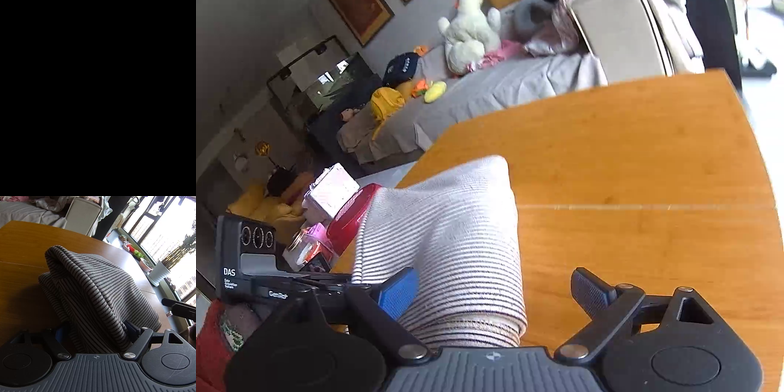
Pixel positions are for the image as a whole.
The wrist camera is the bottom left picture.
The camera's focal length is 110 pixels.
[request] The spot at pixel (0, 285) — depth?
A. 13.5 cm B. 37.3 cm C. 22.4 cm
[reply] A
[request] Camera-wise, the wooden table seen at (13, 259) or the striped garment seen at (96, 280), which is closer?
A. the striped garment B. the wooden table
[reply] A
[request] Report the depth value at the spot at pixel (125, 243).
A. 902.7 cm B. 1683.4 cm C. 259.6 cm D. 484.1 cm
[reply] C
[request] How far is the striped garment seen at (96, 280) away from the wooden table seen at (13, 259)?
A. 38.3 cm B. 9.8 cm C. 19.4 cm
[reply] C
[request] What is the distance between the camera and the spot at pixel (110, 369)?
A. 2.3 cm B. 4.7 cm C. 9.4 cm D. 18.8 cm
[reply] B
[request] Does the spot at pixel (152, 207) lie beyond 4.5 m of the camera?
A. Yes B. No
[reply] B
